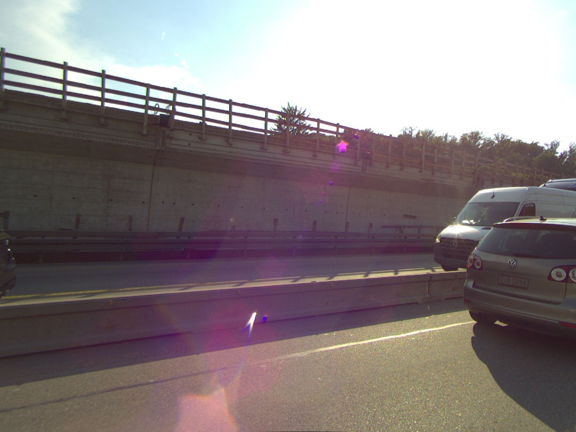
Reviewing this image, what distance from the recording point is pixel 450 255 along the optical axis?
4.14 m

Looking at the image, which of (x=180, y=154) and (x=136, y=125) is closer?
(x=136, y=125)

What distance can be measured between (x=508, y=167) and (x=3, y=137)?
2860 cm

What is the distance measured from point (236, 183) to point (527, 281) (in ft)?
45.9

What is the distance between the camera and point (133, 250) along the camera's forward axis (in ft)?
39.5

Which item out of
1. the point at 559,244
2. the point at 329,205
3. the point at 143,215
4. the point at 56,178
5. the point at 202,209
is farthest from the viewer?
the point at 329,205

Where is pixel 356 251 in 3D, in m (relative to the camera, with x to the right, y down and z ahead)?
(3.00, 1.50, 15.34)

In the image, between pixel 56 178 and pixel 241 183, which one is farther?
pixel 241 183

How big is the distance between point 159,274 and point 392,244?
11.9 meters

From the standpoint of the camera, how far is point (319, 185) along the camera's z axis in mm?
18563

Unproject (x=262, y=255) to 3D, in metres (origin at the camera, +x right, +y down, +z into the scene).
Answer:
(-0.91, 1.39, 13.05)

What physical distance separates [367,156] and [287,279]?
39.7ft

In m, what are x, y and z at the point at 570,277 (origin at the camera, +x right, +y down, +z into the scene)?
(2.77, 0.58, 3.32)

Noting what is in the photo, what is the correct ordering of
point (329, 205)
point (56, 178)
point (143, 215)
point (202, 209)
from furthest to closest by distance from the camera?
1. point (329, 205)
2. point (202, 209)
3. point (143, 215)
4. point (56, 178)

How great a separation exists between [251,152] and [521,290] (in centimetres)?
1323

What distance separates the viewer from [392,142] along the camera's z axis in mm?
19376

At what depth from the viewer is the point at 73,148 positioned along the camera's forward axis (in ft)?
43.4

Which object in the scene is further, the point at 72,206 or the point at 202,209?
the point at 202,209

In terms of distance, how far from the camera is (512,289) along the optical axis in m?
3.51

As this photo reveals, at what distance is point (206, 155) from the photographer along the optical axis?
1489 centimetres

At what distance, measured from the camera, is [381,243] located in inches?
733

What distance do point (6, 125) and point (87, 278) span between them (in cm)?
727

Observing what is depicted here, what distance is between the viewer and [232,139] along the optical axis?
49.9 ft
